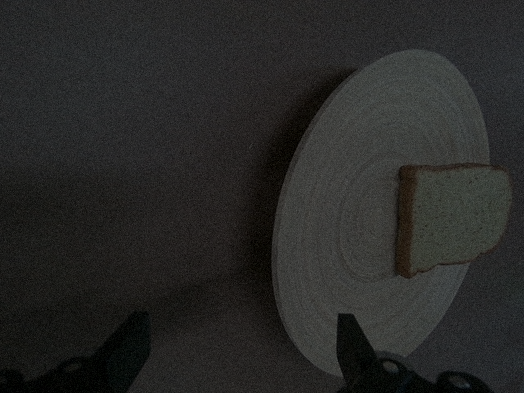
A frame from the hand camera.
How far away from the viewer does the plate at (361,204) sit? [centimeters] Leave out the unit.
29.6
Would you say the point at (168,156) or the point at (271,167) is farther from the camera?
point at (271,167)
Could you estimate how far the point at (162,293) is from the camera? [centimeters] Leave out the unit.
21.4
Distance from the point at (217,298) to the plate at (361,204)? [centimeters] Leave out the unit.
15.5
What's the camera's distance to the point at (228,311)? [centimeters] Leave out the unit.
24.6
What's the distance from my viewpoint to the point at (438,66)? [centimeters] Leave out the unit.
27.7
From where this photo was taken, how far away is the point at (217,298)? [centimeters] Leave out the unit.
23.9
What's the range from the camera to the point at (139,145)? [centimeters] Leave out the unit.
19.1
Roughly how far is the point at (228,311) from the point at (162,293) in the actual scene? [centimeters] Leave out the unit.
5.7
